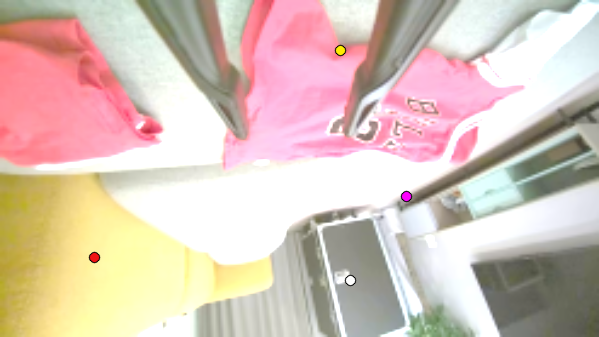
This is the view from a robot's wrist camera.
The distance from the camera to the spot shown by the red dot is 0.497 m.
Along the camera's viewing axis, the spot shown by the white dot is 2.343 m out.
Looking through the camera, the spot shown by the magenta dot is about 2.869 m away.
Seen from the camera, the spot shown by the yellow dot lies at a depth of 0.202 m.
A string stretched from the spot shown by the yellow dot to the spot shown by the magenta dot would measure 3.045 m.
